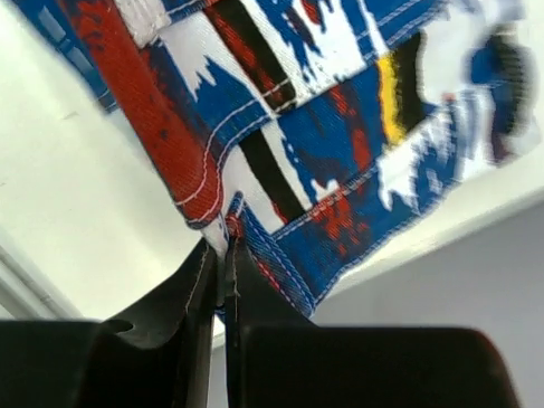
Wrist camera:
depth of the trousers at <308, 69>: 20.7 cm.
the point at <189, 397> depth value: 6.3 cm.
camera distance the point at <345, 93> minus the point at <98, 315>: -7.6 cm.
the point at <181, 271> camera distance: 10.7 cm.
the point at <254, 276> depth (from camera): 10.5 cm.
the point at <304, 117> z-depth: 21.6 cm.
